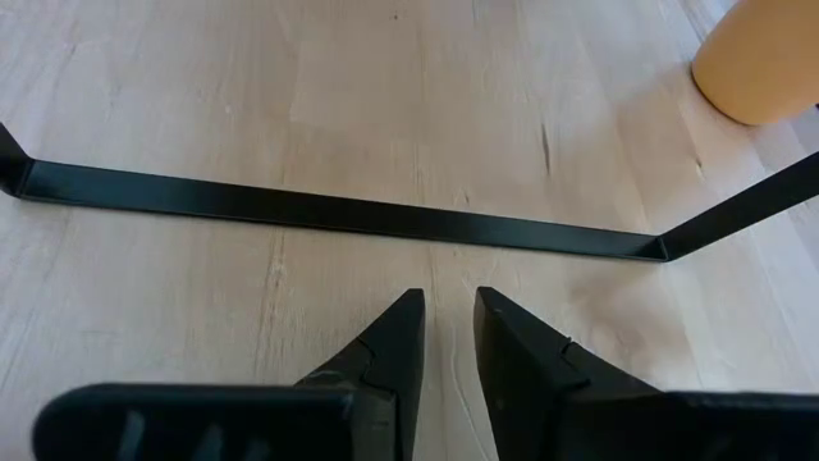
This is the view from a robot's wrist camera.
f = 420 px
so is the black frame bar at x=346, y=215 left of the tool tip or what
yep
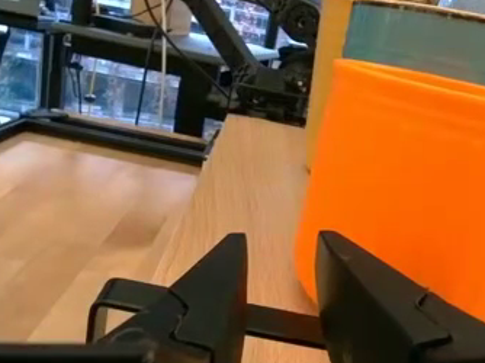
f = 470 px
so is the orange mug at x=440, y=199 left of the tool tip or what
nope
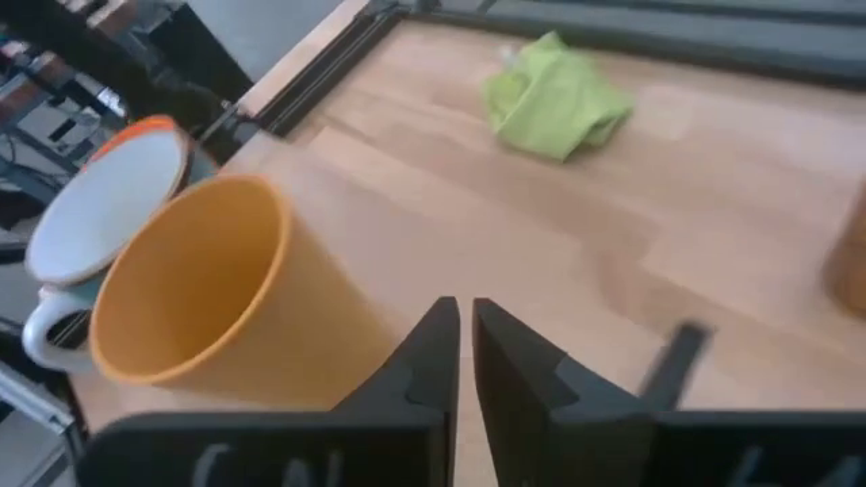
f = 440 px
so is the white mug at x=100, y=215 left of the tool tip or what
yep
